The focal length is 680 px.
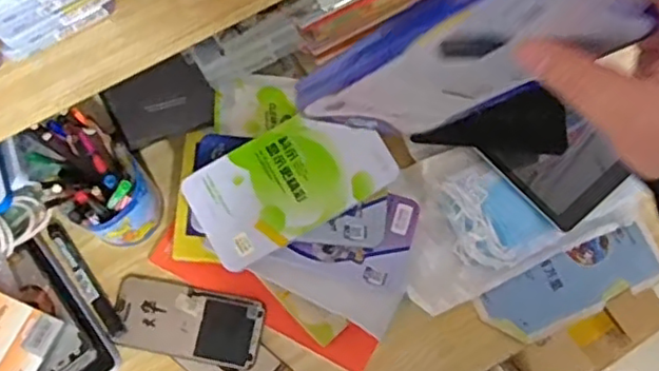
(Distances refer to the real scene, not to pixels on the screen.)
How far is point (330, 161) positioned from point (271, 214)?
0.076 metres

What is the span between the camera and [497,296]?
73.1 centimetres

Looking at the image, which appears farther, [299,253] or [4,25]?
[299,253]

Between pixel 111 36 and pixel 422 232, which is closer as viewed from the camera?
pixel 111 36

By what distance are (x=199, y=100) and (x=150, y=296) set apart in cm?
22.0

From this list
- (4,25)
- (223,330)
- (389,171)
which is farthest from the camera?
(223,330)

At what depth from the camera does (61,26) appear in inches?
21.46

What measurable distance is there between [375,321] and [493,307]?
5.51 inches

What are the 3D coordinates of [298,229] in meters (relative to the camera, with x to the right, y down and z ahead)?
(-0.029, 0.042, 0.647)

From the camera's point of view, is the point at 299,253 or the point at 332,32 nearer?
the point at 299,253

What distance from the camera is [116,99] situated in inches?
27.37

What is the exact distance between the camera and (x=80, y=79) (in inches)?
21.86

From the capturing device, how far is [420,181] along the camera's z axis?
2.412 feet

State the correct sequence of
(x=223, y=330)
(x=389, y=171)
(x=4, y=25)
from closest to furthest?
(x=4, y=25) < (x=389, y=171) < (x=223, y=330)

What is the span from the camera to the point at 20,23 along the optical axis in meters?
0.520

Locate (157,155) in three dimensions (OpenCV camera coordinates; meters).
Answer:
(-0.197, -0.034, 0.777)

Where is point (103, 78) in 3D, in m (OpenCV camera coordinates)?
(-0.184, -0.087, 0.559)

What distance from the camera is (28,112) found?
0.552m

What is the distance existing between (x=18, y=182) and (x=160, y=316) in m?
0.207

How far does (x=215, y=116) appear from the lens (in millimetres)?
725

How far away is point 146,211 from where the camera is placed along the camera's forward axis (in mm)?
726

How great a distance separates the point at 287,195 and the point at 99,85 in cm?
19.6

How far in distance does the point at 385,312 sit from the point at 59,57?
384mm
